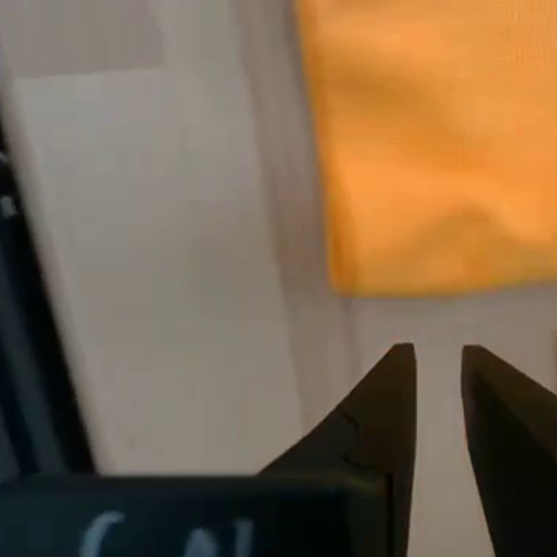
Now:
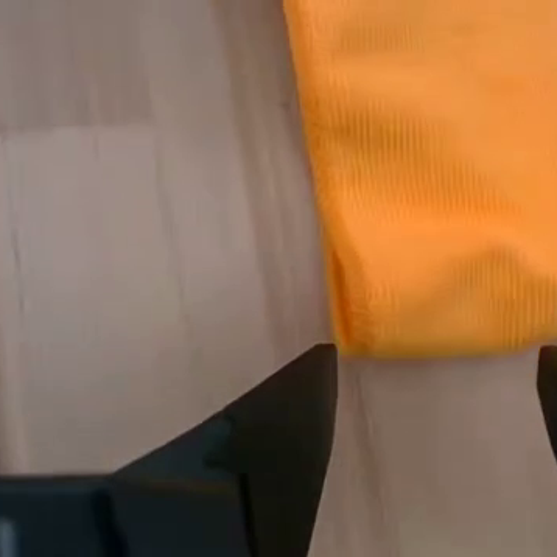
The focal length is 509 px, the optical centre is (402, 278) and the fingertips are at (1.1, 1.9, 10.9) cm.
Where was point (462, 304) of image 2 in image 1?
[440, 251]
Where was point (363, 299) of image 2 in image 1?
[353, 244]
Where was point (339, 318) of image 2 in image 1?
[333, 257]
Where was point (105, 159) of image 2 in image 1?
[124, 97]
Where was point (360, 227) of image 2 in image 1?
[354, 179]
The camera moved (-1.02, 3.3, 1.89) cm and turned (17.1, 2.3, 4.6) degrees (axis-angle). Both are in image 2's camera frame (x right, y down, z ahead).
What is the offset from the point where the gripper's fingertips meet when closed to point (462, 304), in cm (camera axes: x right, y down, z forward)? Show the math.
Match in image 1: (440, 251)
Lens distortion: small
Without the rotation = (440, 251) rotated by (-17.1, -2.3, -4.6) degrees = (424, 403)
Parallax in y = 403 - 304 = 99 px
Pixels from centre = 403 - 278 = 125 px
Depth = (focal length * move down - pixels from centre * move ahead) / parallax = (509 * 3.3 - 125 * 1.89) / 99 = (1679.7 - 236.25) / 99 = 1443.45 / 99 = 14.6 cm
Right of the camera = (x - centre x) * depth / focal length = (462 - 402) * 14.6 / 509 = 1.7 cm
Down from the camera = (y - centre y) * depth / focal length = (304 - 278) * 14.6 / 509 = 0.7 cm
Offset = (right, down, depth) - fingertips = (1.7, 0.7, 14.6) - (1.1, 1.9, 10.9) = (0.6, -1.2, 3.7) cm
Between the fingers? no
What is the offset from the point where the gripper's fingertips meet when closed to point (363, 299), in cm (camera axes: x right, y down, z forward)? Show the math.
Match in image 1: (353, 244)
Lens distortion: small
Without the rotation = (353, 244) rotated by (-17.1, -2.3, -4.6) degrees = (334, 403)
Parallax in y = 403 - 299 = 104 px
Pixels from centre = 403 - 278 = 125 px
Depth = (focal length * move down - pixels from centre * move ahead) / parallax = (509 * 3.3 - 125 * 1.89) / 104 = (1679.7 - 236.25) / 104 = 1443.45 / 104 = 13.9 cm
Right of the camera = (x - centre x) * depth / focal length = (363 - 402) * 13.9 / 509 = -1.1 cm
Down from the camera = (y - centre y) * depth / focal length = (299 - 278) * 13.9 / 509 = 0.6 cm
Offset = (right, down, depth) - fingertips = (-1.1, 0.6, 13.9) - (1.1, 1.9, 10.9) = (-2.2, -1.3, 3.0) cm
Between the fingers? no
